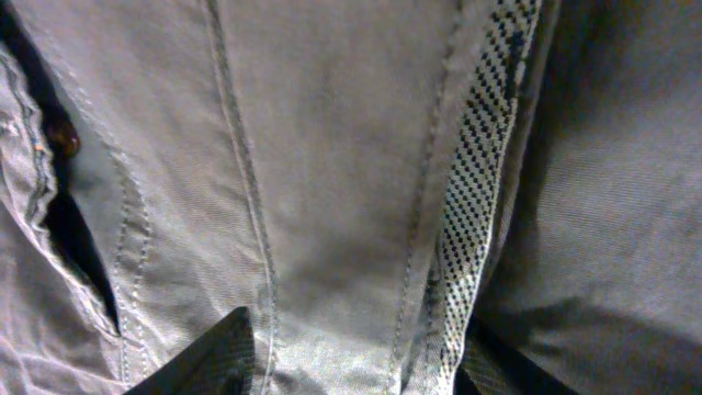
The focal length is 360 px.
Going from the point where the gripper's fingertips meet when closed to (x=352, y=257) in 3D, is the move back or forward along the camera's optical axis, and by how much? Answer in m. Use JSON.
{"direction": "back", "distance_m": 0.018}

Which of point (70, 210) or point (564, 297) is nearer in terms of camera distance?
point (564, 297)

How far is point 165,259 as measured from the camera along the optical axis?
4.04 inches

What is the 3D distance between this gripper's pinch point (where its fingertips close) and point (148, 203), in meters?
0.06

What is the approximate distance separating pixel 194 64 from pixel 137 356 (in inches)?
3.99

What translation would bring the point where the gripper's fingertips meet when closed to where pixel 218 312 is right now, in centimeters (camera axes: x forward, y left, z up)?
(0.6, 3.7, 0.1)

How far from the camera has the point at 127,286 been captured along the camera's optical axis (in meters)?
0.11

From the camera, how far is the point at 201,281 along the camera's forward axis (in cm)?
10.0

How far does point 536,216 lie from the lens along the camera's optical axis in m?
0.07

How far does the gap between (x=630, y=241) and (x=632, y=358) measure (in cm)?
2.6

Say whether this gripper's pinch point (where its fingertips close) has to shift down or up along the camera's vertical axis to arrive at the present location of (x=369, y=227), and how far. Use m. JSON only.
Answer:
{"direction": "up", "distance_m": 0.028}

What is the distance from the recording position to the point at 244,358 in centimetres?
8.8

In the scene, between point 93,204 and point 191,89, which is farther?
point 93,204

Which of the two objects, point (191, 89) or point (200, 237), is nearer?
point (191, 89)

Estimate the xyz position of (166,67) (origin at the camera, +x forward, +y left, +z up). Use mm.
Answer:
(67, 35, 25)

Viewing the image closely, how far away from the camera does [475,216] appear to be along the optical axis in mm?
69

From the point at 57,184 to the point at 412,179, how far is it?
0.325 ft

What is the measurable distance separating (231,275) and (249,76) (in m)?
0.05

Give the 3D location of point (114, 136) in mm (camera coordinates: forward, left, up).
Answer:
(86, 58, 15)

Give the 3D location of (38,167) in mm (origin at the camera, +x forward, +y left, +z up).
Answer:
(94, 84, 8)

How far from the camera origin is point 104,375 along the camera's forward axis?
12.5 cm

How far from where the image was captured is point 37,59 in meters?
0.08

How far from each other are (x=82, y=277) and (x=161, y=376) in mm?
73

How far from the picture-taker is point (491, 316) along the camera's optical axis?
8.0cm

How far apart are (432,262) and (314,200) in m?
0.03
